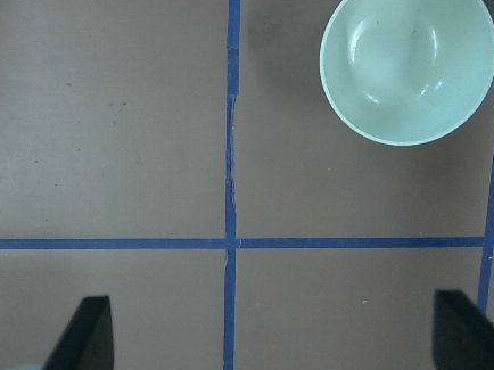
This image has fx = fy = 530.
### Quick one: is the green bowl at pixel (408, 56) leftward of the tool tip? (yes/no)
No

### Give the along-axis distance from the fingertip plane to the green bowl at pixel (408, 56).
0.304 meters

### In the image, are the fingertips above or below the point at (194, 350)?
Above

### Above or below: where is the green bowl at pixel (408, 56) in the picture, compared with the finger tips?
Above

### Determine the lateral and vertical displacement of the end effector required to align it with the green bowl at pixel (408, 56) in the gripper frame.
Right: 0.140 meters, then up: 0.074 meters

